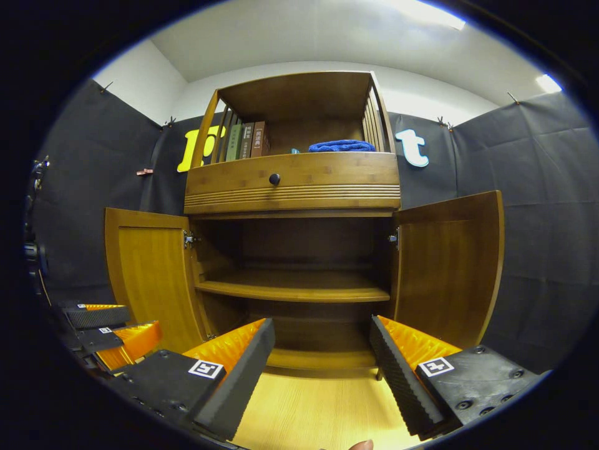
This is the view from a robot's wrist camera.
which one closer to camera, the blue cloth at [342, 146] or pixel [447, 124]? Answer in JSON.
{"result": "blue cloth at [342, 146]"}
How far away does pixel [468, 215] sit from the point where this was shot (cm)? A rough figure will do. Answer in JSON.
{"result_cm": 11}
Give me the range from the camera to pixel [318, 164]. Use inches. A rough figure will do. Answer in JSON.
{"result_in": 10}
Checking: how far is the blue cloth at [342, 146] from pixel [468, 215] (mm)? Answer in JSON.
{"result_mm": 243}
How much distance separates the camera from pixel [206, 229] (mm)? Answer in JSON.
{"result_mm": 344}
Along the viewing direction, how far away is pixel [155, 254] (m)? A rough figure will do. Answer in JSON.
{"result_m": 0.21}
